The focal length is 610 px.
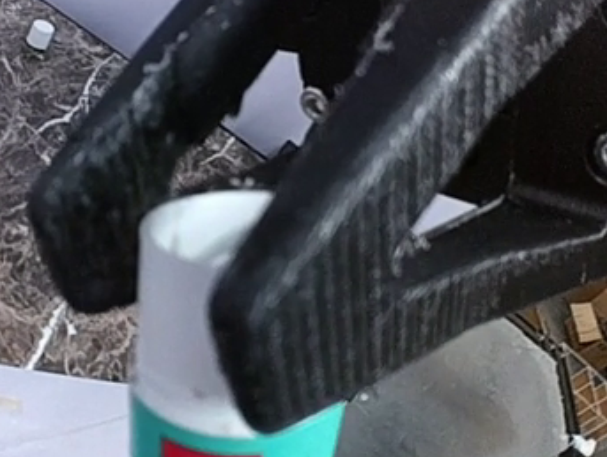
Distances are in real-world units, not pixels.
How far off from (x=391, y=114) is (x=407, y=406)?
1.865ft

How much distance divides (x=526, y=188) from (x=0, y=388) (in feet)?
1.11

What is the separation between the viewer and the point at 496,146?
0.294 feet

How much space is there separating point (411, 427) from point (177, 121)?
0.54 m

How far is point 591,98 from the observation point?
0.08 m

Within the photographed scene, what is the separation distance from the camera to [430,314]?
65 mm

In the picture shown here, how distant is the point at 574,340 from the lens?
3079mm

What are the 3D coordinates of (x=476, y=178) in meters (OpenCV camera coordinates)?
(0.028, -0.008, 0.094)

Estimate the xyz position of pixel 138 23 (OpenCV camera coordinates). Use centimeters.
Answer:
(-20.0, -25.5, 70.6)

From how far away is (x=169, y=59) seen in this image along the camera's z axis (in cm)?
7.5

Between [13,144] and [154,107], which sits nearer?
[154,107]

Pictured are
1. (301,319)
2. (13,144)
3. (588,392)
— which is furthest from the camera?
(588,392)

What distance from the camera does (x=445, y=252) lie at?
0.07 m

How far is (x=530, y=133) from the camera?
0.09 metres

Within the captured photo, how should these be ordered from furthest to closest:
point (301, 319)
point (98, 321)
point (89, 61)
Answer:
point (89, 61)
point (98, 321)
point (301, 319)

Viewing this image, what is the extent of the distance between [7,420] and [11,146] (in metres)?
0.24

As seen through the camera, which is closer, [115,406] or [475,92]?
[475,92]

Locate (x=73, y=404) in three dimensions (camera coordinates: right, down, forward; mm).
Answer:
(-144, 115, 358)

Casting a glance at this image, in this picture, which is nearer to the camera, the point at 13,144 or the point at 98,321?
the point at 98,321

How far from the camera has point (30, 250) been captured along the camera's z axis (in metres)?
0.41

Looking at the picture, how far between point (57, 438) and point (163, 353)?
0.33 m

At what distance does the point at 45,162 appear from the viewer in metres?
0.47

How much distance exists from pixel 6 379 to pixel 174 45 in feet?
1.08
